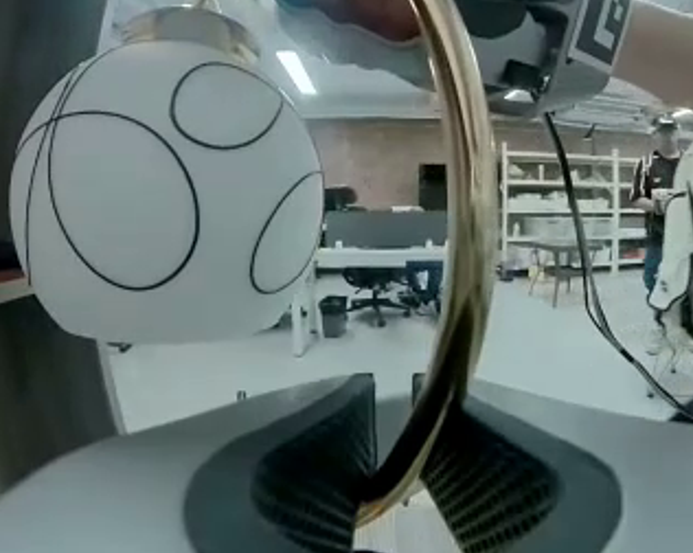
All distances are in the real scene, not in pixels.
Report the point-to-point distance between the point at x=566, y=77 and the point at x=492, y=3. Approximately 49 millimetres.
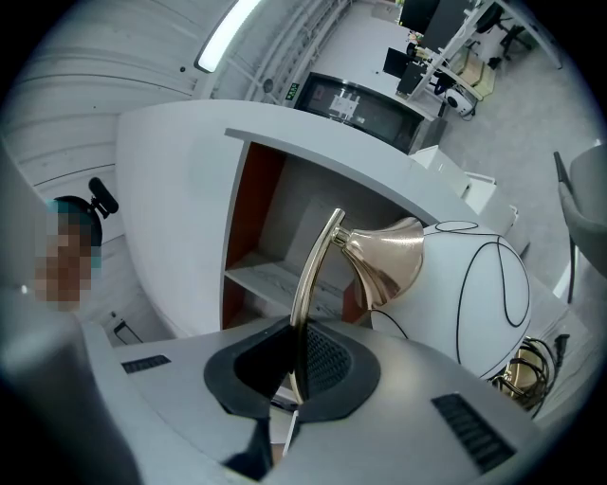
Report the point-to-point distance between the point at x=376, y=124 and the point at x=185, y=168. Approximately 3115 millimetres.
